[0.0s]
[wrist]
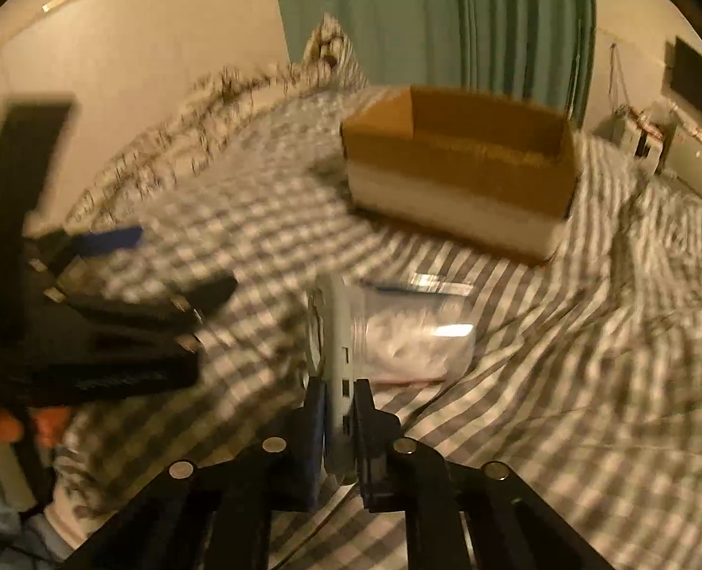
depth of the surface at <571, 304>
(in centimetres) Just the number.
20.0

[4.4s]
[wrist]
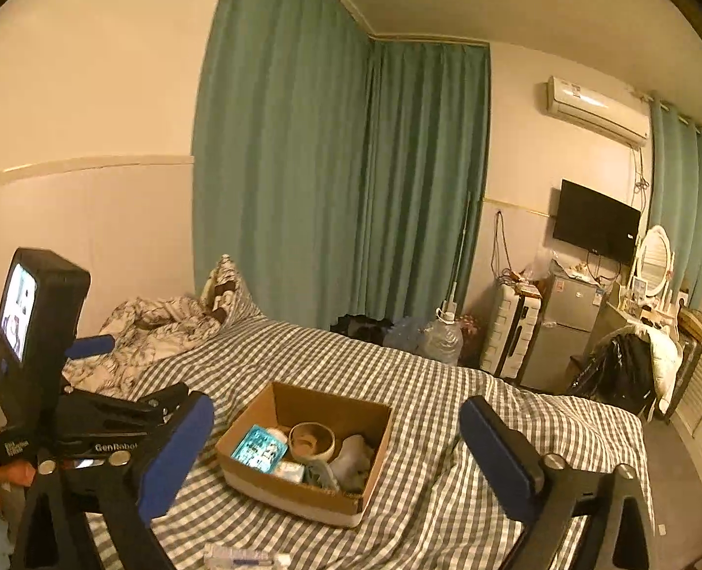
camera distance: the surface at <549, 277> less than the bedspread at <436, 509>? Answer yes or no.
no

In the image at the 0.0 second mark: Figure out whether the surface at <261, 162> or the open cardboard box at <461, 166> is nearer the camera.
open cardboard box at <461, 166>

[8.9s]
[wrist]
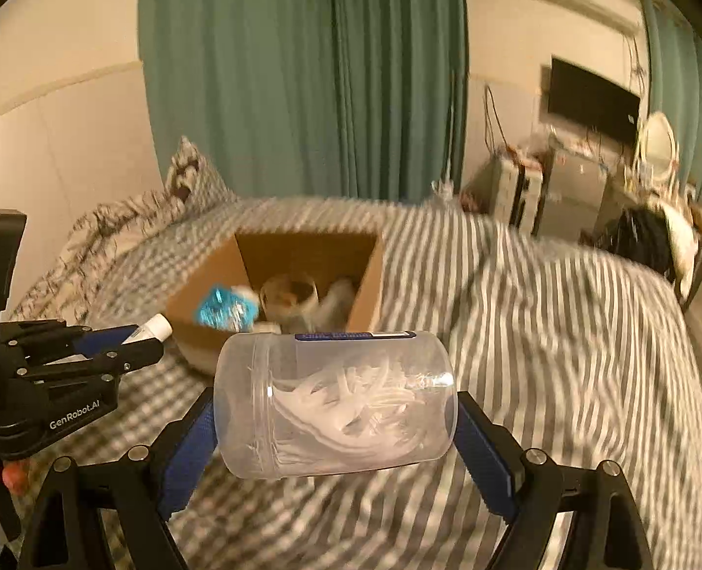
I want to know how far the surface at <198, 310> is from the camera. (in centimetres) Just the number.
34.5

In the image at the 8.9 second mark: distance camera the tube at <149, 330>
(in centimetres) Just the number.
17.9

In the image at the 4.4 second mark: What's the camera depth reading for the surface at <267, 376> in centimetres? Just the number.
64.6

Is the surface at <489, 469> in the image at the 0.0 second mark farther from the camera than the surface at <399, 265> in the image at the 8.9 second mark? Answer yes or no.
no

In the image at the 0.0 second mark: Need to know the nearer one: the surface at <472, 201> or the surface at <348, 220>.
surface at <472, 201>

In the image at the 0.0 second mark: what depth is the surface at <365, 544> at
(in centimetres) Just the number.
10.1

